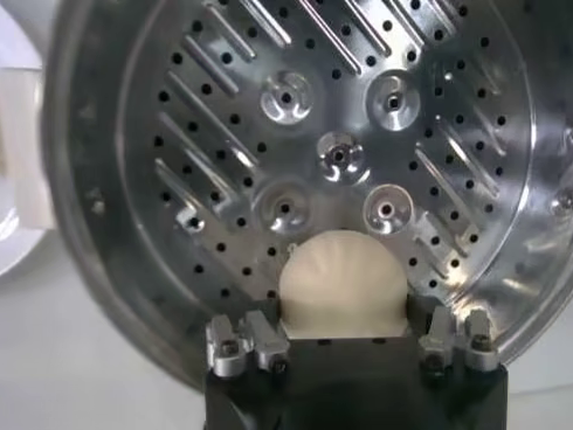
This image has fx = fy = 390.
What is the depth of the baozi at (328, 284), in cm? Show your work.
True size ≈ 7.8 cm
Edge pixels: (278, 284), (407, 284)
Apparent size = 407 − 278 = 129 px
Distance = focal length × true size ÷ apparent size = 390 × 7.8 ÷ 129 = 23.6 cm
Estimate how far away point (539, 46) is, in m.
0.250
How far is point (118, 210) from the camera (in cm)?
23.2
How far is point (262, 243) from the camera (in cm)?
27.1
